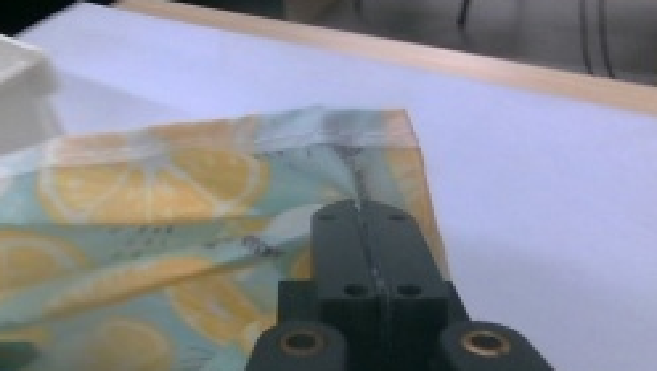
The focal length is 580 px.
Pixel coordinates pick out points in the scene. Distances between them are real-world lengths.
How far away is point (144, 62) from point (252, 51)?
0.10m

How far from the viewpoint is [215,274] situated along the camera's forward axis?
137 mm

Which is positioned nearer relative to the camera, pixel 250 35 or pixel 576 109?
pixel 576 109

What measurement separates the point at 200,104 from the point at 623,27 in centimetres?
139.8

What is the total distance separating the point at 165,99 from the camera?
44.8 cm

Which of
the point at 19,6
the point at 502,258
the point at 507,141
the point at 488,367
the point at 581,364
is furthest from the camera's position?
the point at 19,6

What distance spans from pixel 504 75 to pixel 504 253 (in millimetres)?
186

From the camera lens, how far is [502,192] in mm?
304

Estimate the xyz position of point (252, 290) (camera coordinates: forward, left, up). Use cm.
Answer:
(13.8, 1.8, -2.5)

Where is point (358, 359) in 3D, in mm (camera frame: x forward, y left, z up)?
(79, -4, -24)

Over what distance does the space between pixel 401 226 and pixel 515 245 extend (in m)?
0.19

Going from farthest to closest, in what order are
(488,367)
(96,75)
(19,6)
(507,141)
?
1. (19,6)
2. (96,75)
3. (507,141)
4. (488,367)

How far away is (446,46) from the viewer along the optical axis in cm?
183.0

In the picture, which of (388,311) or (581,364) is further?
(581,364)

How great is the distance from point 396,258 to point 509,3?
203.9 centimetres

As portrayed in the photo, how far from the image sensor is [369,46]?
1.589 ft

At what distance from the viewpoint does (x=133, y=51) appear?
1.735 ft

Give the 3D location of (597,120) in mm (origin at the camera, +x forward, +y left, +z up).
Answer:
(335, -153, 37)

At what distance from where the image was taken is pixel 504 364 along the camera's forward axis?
66 millimetres

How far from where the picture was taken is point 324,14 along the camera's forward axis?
7.003 ft

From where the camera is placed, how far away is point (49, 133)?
14.84 inches

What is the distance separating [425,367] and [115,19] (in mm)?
604

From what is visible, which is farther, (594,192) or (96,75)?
(96,75)
